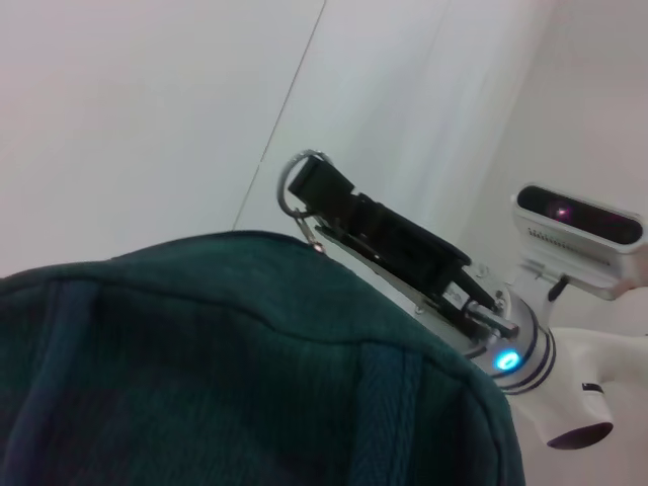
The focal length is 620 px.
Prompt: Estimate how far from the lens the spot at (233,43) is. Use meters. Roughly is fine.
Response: 0.63 meters.

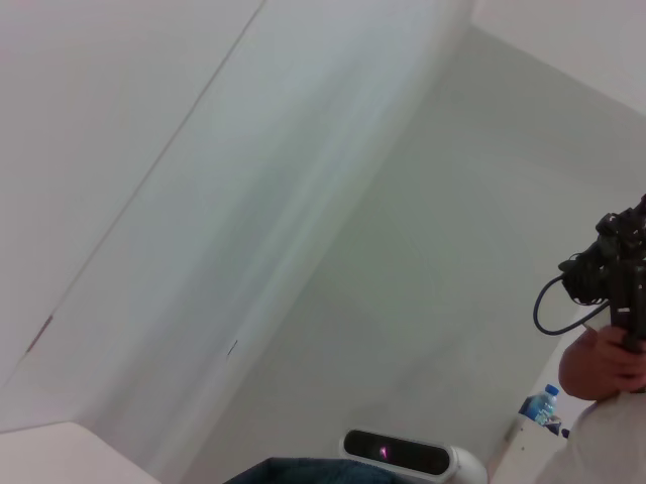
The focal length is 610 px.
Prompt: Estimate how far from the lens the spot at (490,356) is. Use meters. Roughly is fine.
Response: 1.66 meters.

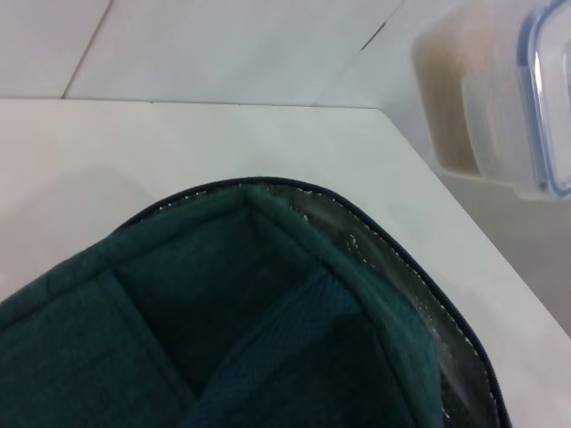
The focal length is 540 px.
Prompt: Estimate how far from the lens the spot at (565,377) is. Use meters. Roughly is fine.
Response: 0.75 meters.

